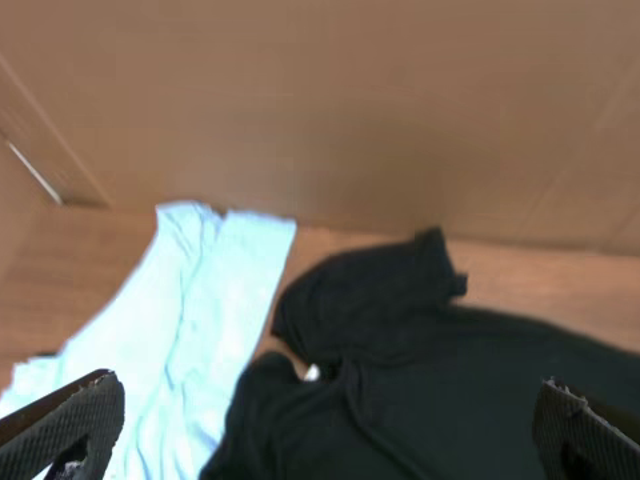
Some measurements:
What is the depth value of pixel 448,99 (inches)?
18.4 inches
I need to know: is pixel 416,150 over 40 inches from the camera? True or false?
False
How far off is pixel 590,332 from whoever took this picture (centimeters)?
59.6 centimeters
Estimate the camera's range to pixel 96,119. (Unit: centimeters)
56.0 centimeters
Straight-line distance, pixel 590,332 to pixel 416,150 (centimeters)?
36.0 centimeters
